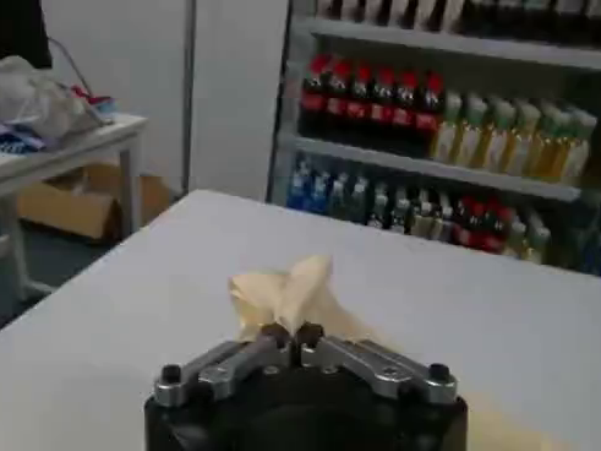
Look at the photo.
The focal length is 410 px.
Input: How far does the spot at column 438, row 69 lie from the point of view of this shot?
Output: 1.48 m
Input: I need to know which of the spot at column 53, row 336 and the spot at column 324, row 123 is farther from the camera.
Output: the spot at column 324, row 123
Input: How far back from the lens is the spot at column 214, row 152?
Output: 2.11 m
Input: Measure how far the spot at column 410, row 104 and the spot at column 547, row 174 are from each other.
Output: 0.46 m
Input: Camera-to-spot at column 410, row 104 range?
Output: 1.28 m
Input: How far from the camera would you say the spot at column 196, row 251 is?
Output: 0.48 m
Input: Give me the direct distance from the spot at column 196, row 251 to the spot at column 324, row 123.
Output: 0.97 m
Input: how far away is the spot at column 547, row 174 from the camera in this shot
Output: 1.27 m
